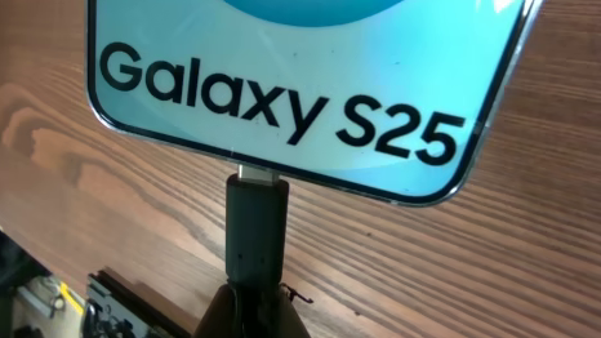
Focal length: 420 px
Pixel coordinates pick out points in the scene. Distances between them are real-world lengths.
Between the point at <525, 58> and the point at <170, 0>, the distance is 235 millimetres.
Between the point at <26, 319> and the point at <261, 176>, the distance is 2708 millimetres.
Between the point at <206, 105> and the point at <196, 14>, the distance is 16 millimetres.
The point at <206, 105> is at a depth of 74 millimetres.
